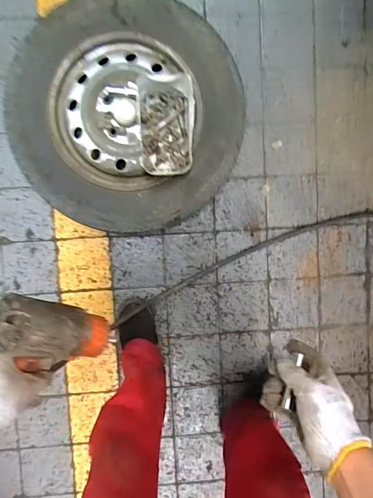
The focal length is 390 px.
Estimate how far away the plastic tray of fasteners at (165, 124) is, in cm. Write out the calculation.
Opposite edges: (165, 74), (171, 176)
True size ≈ 23.6 cm
Apparent size = √((171 - 165)² + (176 - 74)²) = 102 px
Distance from the camera = focal length × true size / apparent size = 390 × 23.6 / 102 = 90.2 cm
